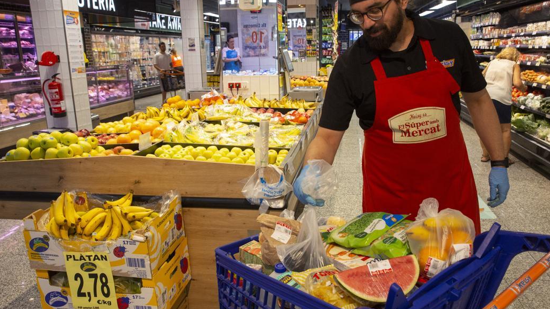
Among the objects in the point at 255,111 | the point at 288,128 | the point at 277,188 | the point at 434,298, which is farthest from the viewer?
the point at 255,111

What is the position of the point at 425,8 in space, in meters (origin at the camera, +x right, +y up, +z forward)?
(4.92, 4.77, 13.34)

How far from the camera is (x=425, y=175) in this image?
5.71 ft

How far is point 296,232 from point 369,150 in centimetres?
76

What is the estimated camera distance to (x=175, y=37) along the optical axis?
60.2 ft

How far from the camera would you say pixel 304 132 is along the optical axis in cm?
393

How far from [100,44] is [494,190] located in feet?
43.8

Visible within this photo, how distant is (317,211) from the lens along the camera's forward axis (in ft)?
13.7

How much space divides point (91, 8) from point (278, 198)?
30.5 ft

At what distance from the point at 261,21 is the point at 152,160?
16.2 ft

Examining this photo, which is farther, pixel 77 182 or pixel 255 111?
pixel 255 111

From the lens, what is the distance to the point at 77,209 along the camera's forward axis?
2.30 meters

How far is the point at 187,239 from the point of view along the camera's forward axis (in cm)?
249

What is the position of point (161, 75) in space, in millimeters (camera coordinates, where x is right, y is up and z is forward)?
(-3293, 2307, 12238)

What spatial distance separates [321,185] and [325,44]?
1767 centimetres

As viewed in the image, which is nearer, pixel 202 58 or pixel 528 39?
pixel 528 39

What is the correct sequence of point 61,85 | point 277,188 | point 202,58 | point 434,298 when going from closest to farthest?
point 434,298 → point 277,188 → point 61,85 → point 202,58

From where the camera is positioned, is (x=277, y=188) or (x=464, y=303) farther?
(x=277, y=188)

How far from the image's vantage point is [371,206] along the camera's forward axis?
1.93 meters

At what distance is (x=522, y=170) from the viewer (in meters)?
5.57

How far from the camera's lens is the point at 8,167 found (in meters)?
2.51

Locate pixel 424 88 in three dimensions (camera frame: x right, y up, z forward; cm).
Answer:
(61, 27, 166)

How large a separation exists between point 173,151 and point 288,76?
4.44 m
